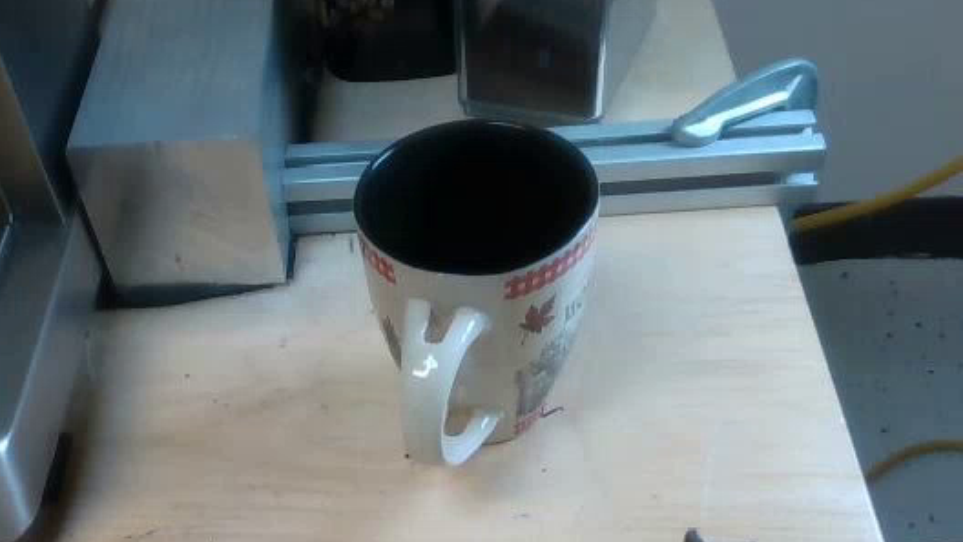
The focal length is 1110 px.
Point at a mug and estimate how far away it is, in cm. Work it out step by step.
Location: (553, 340)
Edge pixels: (456, 120), (527, 428)
Apparent span = sqrt((527 - 456)^2 + (428 - 120)^2) = 316 px
Physical span: about 11.7 cm
Depth = focal length * physical span / apparent span = 1110 * 11.7 / 316 = 41.1 cm
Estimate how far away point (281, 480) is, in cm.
42.6
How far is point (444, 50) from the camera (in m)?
0.59
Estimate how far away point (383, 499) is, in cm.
41.6
